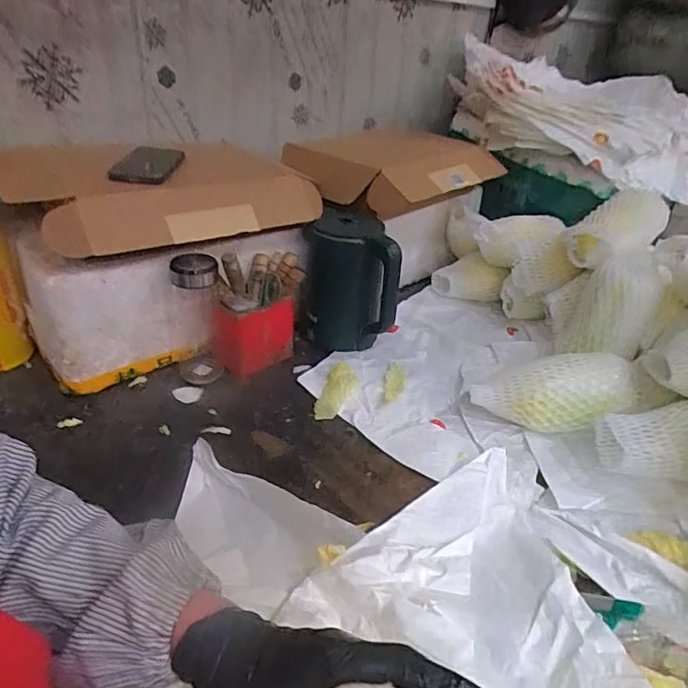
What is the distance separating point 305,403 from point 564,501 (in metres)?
0.383

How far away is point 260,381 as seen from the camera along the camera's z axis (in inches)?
33.88

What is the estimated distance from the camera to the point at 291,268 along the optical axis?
0.849 meters

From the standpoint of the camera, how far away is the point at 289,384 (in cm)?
84.3

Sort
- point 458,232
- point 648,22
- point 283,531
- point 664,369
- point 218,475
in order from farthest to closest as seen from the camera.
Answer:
point 648,22 → point 458,232 → point 664,369 → point 218,475 → point 283,531

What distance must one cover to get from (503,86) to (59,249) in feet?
3.095

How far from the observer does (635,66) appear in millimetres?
1990

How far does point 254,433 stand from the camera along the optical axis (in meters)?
0.741

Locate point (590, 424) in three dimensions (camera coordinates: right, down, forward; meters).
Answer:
(0.357, 0.117, 0.755)

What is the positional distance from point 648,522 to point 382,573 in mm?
398

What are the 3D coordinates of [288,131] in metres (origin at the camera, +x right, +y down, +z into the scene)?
(-0.119, -0.454, 1.119)

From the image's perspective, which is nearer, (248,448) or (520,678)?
(520,678)

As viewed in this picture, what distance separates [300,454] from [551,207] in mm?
861

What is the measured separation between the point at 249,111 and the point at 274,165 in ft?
0.477

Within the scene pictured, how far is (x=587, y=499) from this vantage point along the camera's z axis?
26.36 inches

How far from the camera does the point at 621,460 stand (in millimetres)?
686

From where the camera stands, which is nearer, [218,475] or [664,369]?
[218,475]

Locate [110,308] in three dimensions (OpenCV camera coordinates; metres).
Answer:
(-0.332, -0.051, 0.743)

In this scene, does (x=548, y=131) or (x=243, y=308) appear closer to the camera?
(x=243, y=308)

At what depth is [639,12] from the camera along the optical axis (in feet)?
5.748

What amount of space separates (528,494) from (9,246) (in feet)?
2.640

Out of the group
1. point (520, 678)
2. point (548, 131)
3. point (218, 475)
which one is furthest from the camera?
point (548, 131)

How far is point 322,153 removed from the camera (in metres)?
1.014
